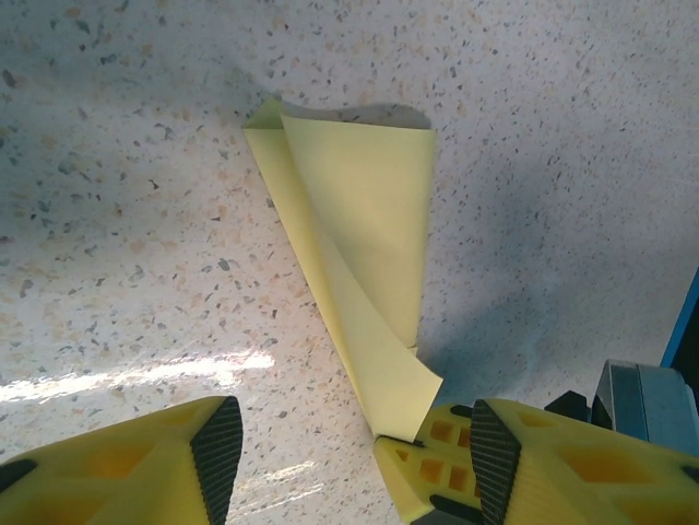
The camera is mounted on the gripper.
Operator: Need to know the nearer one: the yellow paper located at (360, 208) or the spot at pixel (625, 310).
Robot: The yellow paper located at (360, 208).
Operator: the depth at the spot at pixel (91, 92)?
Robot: Maybe 10.8 cm.
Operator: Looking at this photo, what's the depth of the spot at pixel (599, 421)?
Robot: Its depth is about 17.0 cm.
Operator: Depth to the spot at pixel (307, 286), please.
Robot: 16.8 cm from the camera.
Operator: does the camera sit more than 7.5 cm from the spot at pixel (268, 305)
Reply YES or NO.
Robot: YES.
